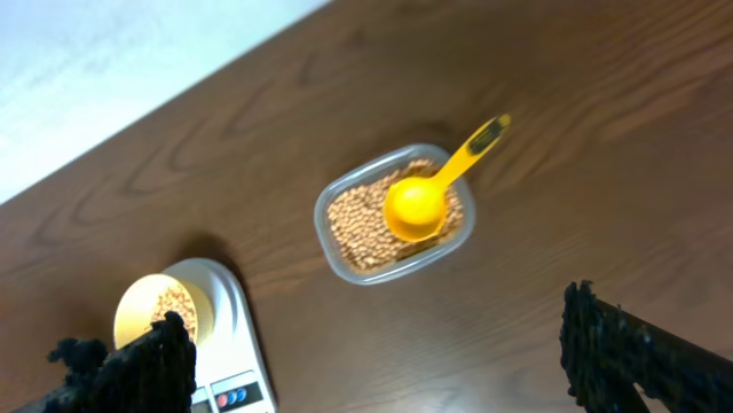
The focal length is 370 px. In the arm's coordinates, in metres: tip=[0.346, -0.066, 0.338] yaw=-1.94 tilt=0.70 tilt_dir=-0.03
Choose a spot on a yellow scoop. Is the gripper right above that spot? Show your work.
Yellow scoop: at (416, 210)
Where the gripper would land: (447, 302)
Error right in the image ≈ -0.024 m
Error up in the image ≈ 0.094 m
Image right, in the arm's axes = (cos(yaw), sin(yaw)) = (cos(-1.94), sin(-1.94)) = (-0.361, -0.933)
Image up, in the arm's axes = (-sin(yaw), cos(yaw)) = (0.933, -0.361)
Move = error right * image right + error up * image up = -0.024 * (-0.361, -0.933) + 0.094 * (0.933, -0.361) = (0.096, -0.012) m
Target = tip + move = (0.346, -0.066) + (0.096, -0.012) = (0.442, -0.078) m
Length of the move = sqrt(0.096^2 + (-0.012)^2) = 0.097 m
Lined up (within 0.02 m)? 0.097 >= 0.02, so no
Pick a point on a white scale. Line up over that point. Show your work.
White scale: at (233, 383)
Where the gripper would land: (447, 302)
Error right in the image ≈ -0.261 m
Error up in the image ≈ -0.102 m
Image right, in the arm's axes = (cos(yaw), sin(yaw)) = (cos(-1.94), sin(-1.94)) = (-0.361, -0.933)
Image up, in the arm's axes = (-sin(yaw), cos(yaw)) = (0.933, -0.361)
Move = error right * image right + error up * image up = -0.261 * (-0.361, -0.933) + (-0.102) * (0.933, -0.361) = (-0.001, 0.280) m
Target = tip + move = (0.346, -0.066) + (-0.001, 0.280) = (0.345, 0.214) m
Length of the move = sqrt((-0.001)^2 + 0.280^2) = 0.280 m
Lined up before moving (within 0.02 m)? 0.280 >= 0.02, so no
